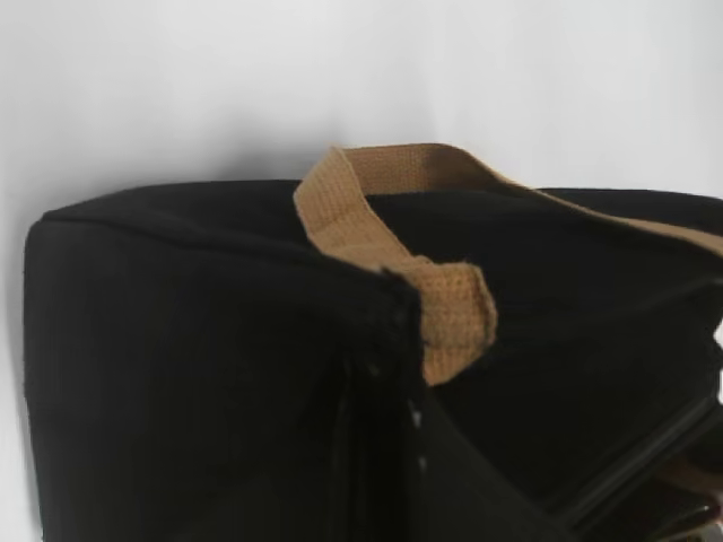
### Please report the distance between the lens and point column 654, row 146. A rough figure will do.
38 centimetres

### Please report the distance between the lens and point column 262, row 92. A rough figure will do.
20 centimetres

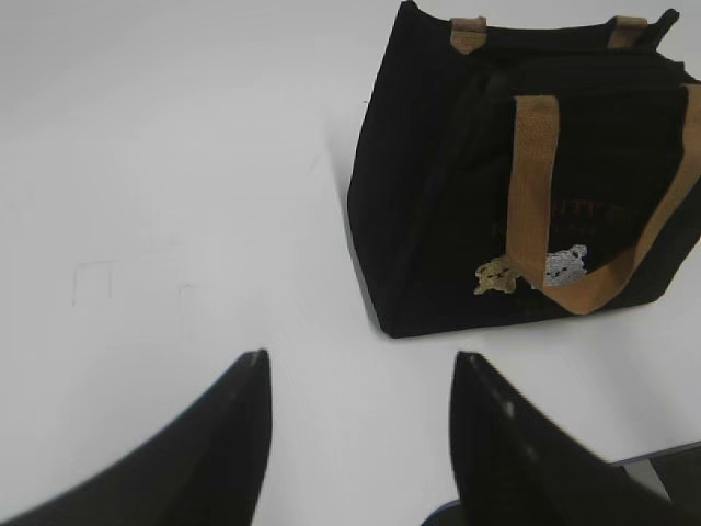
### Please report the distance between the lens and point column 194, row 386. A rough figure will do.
35 centimetres

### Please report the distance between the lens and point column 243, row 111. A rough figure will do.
51 centimetres

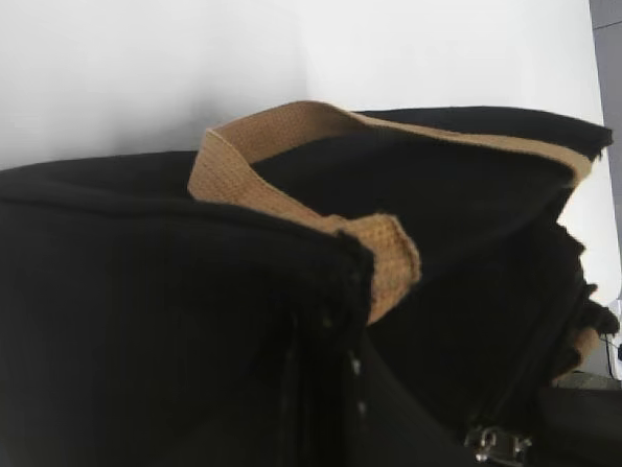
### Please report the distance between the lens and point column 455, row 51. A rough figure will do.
36 centimetres

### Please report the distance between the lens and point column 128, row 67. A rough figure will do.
21 centimetres

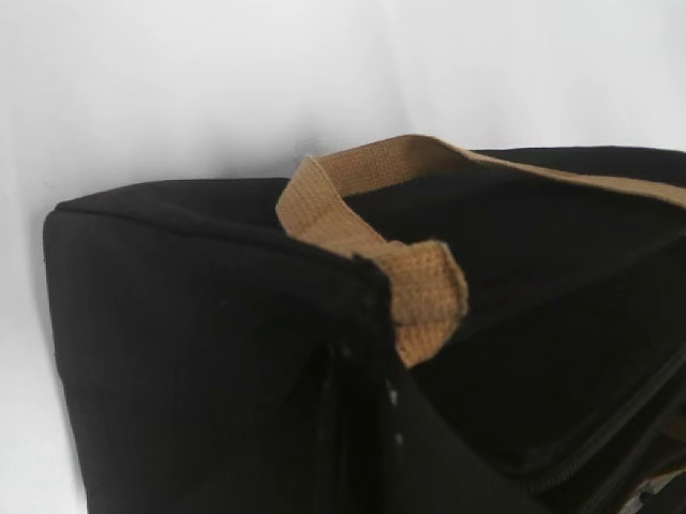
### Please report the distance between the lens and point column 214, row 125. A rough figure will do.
22 centimetres

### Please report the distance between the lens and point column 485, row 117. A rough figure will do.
31 centimetres

